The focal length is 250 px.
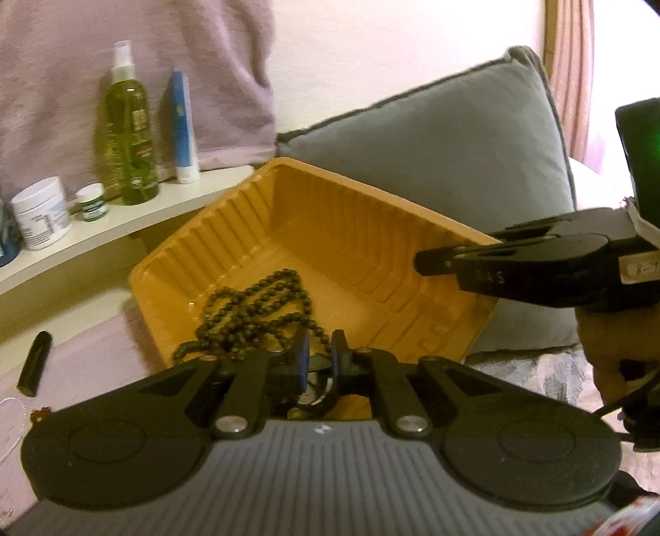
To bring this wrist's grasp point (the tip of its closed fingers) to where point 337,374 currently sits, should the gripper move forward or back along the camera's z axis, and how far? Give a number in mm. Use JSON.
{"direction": "back", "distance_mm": 39}

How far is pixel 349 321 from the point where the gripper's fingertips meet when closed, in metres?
0.066

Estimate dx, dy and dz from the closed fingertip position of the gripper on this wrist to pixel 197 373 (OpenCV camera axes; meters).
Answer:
(-0.040, 0.002, -0.053)

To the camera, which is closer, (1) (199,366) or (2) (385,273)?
(1) (199,366)

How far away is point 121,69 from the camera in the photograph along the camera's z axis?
6.54 inches

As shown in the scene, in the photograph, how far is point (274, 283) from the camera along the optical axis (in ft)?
0.771

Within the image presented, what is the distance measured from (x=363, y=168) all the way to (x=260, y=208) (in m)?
0.119

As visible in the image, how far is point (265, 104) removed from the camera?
306 millimetres

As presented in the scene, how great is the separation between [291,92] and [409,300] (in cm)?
34.1

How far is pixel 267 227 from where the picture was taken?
0.925 ft

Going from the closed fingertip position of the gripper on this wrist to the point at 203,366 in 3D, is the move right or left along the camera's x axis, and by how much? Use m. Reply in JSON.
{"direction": "left", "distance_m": 0.039}

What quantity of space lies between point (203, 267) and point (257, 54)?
0.891ft

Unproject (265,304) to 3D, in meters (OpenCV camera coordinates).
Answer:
(-0.046, 0.036, 0.220)

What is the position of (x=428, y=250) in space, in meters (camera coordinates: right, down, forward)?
(0.067, -0.006, 0.164)

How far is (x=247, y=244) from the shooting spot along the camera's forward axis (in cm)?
27.4

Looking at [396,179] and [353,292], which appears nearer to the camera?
[353,292]

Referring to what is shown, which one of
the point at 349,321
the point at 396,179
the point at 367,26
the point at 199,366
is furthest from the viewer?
the point at 367,26

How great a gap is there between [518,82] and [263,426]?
37.3 cm

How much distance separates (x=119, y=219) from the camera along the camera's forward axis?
211 millimetres

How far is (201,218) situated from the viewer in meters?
0.241

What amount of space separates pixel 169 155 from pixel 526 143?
0.380 meters

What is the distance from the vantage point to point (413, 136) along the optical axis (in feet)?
0.841

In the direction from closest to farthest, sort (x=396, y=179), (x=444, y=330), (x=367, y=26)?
(x=444, y=330), (x=396, y=179), (x=367, y=26)

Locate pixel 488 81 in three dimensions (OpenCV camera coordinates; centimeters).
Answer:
(19.2, -20.6, 22.4)

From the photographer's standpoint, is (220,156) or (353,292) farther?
(220,156)

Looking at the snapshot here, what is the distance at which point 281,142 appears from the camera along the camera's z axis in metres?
0.351

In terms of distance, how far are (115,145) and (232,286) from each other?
0.191 metres
